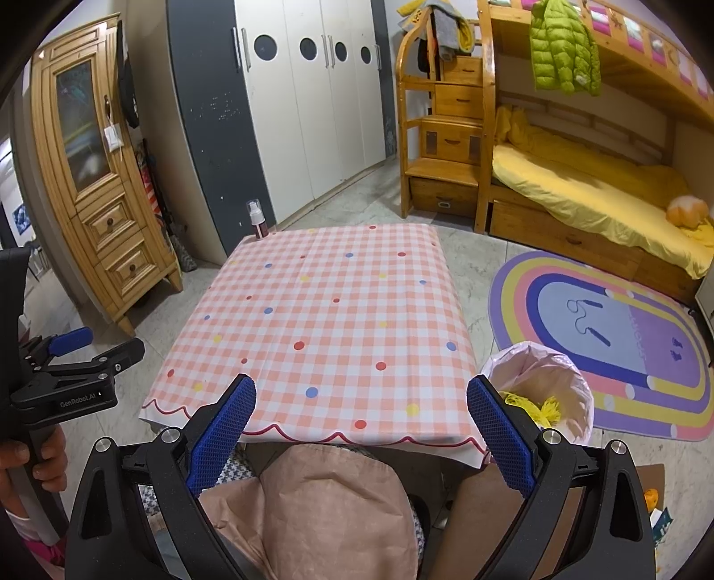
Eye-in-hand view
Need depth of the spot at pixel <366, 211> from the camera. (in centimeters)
165.6 centimeters
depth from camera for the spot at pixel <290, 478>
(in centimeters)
22.6 centimeters
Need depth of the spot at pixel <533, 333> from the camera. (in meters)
0.838 meters
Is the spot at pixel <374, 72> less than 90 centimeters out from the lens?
no
